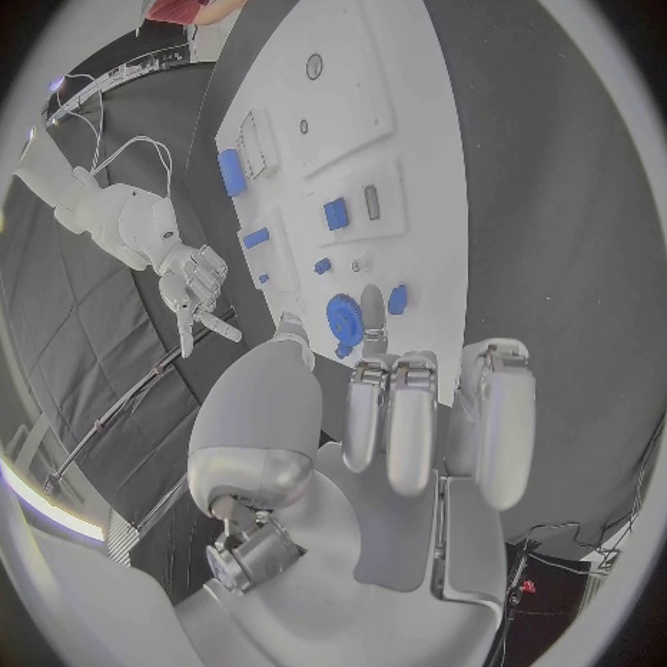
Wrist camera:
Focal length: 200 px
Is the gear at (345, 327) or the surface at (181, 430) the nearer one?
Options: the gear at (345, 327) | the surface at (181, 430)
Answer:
the gear at (345, 327)
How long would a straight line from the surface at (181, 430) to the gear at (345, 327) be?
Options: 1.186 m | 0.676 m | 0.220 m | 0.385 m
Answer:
1.186 m
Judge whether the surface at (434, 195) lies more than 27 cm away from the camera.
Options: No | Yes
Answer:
No
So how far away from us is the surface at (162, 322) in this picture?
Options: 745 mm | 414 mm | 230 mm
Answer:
745 mm
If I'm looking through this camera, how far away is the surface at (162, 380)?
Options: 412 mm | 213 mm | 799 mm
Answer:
799 mm
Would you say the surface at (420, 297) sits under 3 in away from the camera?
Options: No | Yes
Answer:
No
